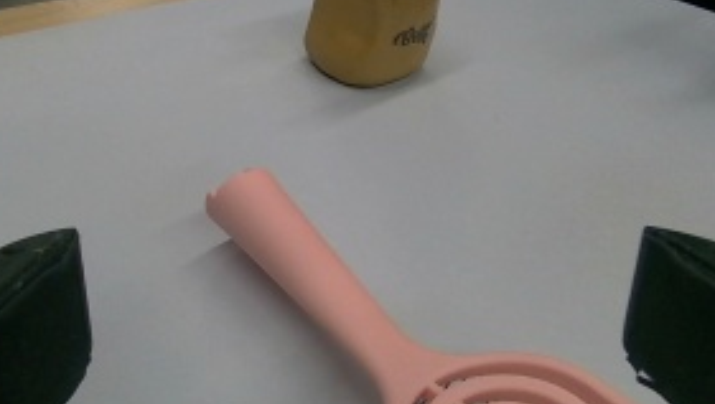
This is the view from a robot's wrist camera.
Operator: Taking depth into account, what's the distance between the spot at pixel 568,397 and the spot at pixel 454,331, in inches?
Robot: 2.3
Operator: Does the camera see the spot at pixel 655,95 from a shorter distance than the spot at pixel 517,222? Return a boolean.
Robot: False
Operator: If I drew a straight line from the spot at pixel 1,97 to the spot at pixel 599,288, how long would it be, in inches?
Robot: 12.6
Operator: Compute the depth of the spot at pixel 446,329 in camera coordinates. Use inches.
Robot: 8.6
